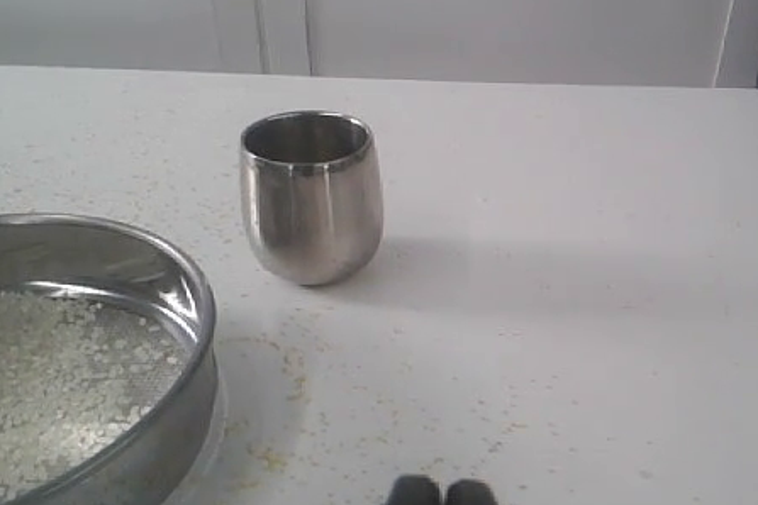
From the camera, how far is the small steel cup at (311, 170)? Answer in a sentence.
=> Seen from the camera, the small steel cup at (311, 170) lies at a depth of 40.1 cm.
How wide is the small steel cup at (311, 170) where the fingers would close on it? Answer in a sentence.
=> The estimated width of the small steel cup at (311, 170) is 7.1 cm.
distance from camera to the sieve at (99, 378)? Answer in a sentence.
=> In camera coordinates, the sieve at (99, 378) has a depth of 38.7 cm.
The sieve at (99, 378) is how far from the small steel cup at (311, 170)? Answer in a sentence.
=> The distance from the small steel cup at (311, 170) to the sieve at (99, 378) is 13.8 cm.
